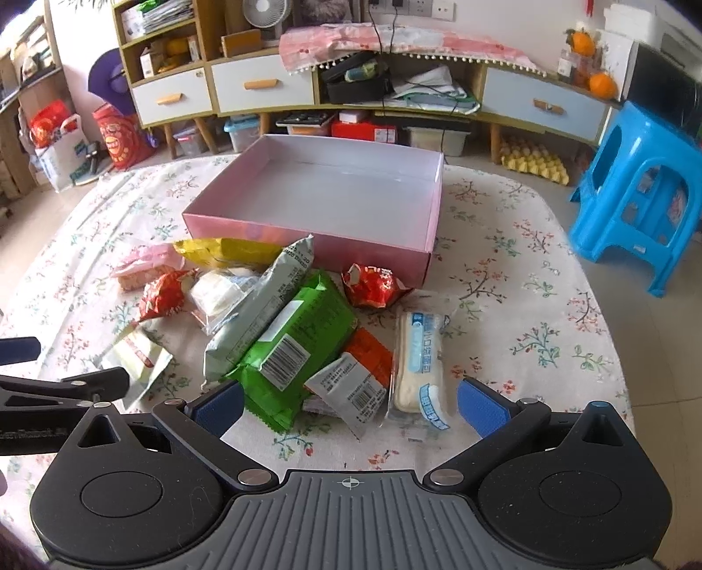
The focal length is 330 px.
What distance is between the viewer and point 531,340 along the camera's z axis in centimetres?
28.1

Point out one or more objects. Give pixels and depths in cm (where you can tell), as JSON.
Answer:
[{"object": "pale yellow wafer packet", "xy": [136, 358], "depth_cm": 25.4}, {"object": "blue plastic stool", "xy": [641, 192]}, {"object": "white bread pack", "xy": [419, 368], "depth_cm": 25.1}, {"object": "grey-white packet", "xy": [358, 390], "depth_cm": 23.6}, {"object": "empty pink box", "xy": [246, 221]}, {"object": "green packet", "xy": [299, 347], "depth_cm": 22.9}]

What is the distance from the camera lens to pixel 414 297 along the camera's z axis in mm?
313

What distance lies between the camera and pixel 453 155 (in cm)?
106.0

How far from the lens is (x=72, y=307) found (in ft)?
1.03

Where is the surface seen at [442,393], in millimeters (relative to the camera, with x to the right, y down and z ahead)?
(70, 71, 242)

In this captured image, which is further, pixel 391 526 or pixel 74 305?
pixel 74 305

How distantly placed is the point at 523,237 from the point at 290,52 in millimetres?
903

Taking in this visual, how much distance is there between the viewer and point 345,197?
1.335 ft

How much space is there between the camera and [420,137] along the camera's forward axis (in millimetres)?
1013

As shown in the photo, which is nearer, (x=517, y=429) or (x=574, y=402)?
(x=517, y=429)

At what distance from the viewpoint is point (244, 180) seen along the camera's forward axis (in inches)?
15.94

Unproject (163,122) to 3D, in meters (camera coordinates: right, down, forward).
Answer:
(-0.746, -0.712, 0.994)

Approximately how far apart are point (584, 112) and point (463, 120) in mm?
447

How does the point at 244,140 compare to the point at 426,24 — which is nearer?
the point at 426,24

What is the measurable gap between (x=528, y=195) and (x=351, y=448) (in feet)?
1.40

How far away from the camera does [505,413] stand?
0.282ft

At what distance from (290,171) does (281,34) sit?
881 millimetres
